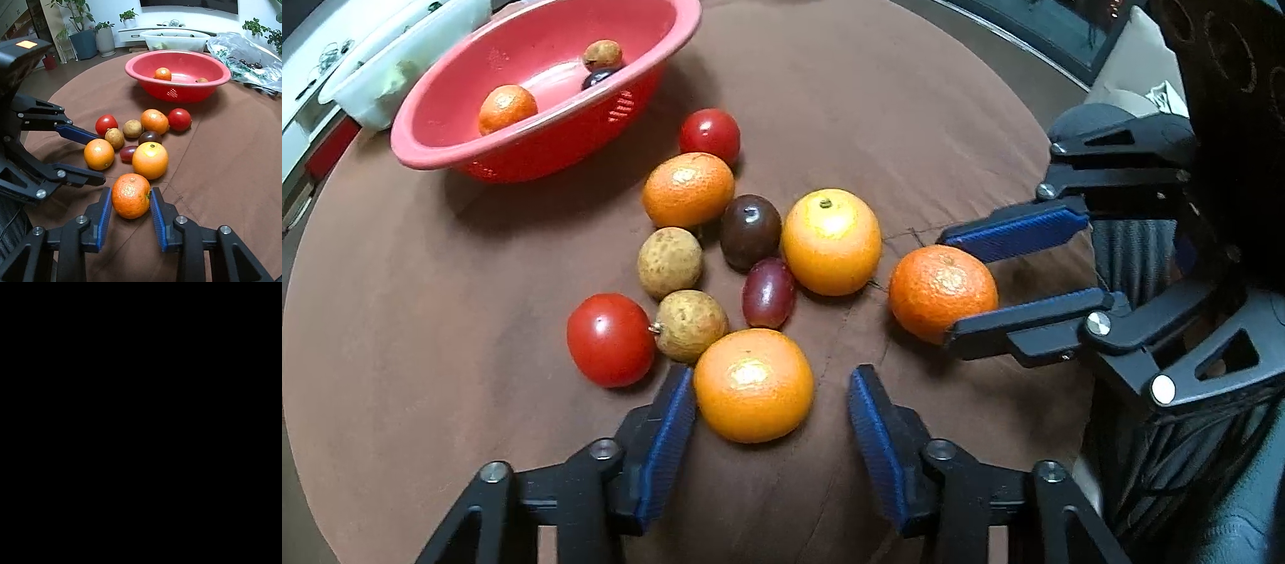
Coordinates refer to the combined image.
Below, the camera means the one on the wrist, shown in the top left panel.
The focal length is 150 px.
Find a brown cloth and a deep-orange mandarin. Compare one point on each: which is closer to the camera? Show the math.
Brown cloth: pixel (240, 155), depth ≈ 15.8 cm
Deep-orange mandarin: pixel (131, 195), depth ≈ 11.3 cm
Depths: 11.3 < 15.8
Closer: deep-orange mandarin
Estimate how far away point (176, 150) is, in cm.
18.0
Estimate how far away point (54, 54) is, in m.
2.29
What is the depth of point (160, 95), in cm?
22.4
